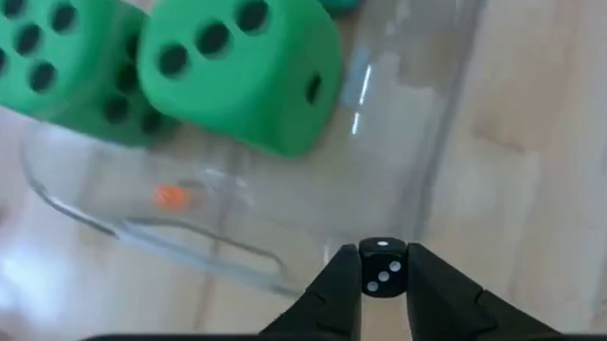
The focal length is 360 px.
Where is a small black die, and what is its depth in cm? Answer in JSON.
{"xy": [382, 250], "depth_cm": 10.0}
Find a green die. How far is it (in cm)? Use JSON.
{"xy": [240, 55], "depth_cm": 16.1}
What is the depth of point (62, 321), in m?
0.263
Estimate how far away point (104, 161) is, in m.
0.266
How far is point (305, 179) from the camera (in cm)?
24.0
